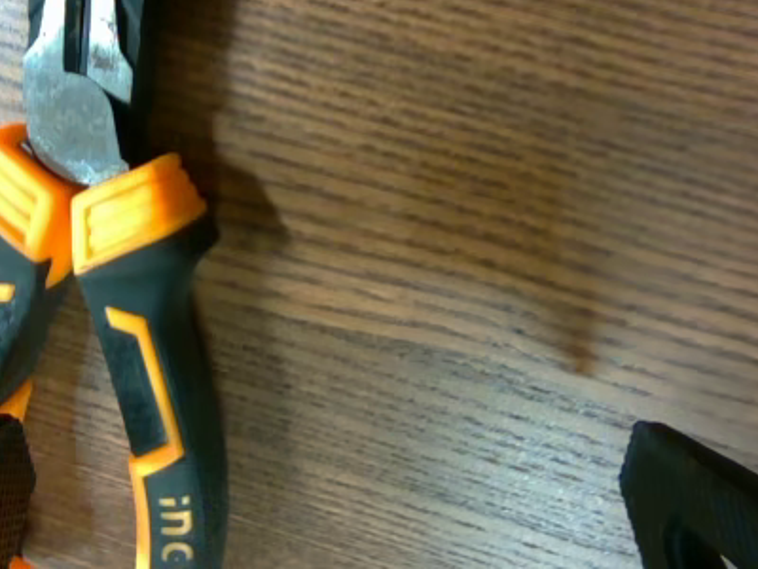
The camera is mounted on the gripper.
- required lateral move for the pliers: left
